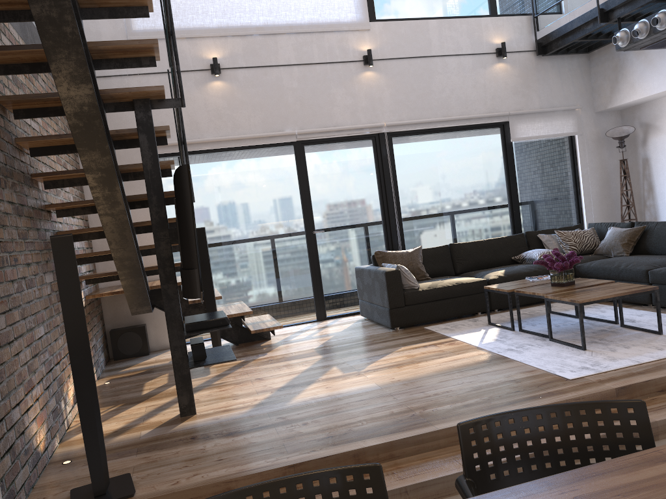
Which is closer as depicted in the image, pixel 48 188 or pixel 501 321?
pixel 48 188

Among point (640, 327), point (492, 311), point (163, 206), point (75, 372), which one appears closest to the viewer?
point (75, 372)

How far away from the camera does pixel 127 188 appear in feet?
19.5

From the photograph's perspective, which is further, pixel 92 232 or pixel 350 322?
pixel 350 322

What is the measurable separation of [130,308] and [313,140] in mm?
2773

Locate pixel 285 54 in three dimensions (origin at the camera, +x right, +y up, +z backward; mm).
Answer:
(-518, 2236, -6331)

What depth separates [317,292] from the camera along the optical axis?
21.5 feet

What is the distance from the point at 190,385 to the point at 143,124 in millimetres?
1660

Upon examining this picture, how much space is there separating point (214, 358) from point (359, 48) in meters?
4.32

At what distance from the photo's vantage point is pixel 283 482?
4.11ft

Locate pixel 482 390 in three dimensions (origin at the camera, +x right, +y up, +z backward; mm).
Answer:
(884, -785, -3414)

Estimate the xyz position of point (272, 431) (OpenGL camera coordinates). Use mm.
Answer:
(-336, -959, -3186)

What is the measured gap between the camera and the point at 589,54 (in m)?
7.31

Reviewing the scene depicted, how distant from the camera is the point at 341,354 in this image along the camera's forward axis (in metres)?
4.81

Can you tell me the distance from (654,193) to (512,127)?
1.95 metres

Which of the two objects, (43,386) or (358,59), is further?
(358,59)

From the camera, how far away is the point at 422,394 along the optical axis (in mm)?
3499

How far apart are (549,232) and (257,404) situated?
4420 mm

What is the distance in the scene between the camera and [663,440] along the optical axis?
9.55 ft

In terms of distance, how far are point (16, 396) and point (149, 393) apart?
1.62 meters

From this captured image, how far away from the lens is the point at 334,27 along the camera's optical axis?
21.2ft

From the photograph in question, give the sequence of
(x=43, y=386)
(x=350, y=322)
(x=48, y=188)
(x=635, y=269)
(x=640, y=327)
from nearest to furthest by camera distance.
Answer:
(x=43, y=386)
(x=48, y=188)
(x=640, y=327)
(x=635, y=269)
(x=350, y=322)

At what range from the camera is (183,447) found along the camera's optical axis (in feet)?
10.3
